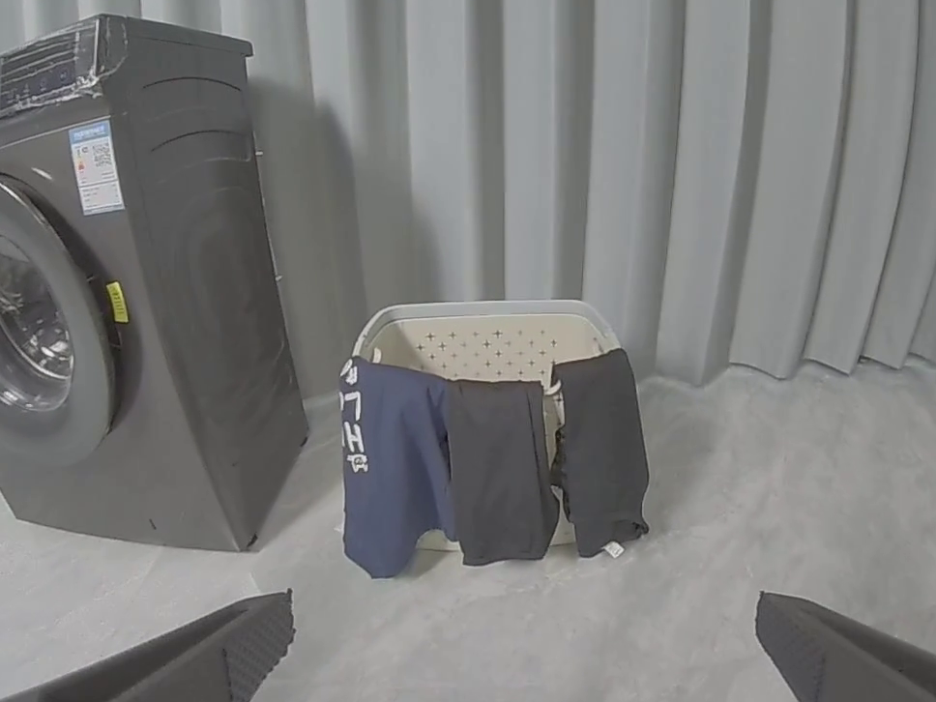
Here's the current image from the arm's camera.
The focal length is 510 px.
Considering only horizontal position, should the grey washing machine seen at (75, 200) be moved right or left to be centred in the frame?
right
In comparison to the cream laundry basket seen at (455, 339), how is the grey washing machine seen at (75, 200) placed relative to the camera: farther or closer?
closer
Is the measured width of the black garment seen at (603, 473) above 12 inches?
no
Toward the black garment seen at (603, 473): must the grey washing machine seen at (75, 200) shift left or right in the frame?
right
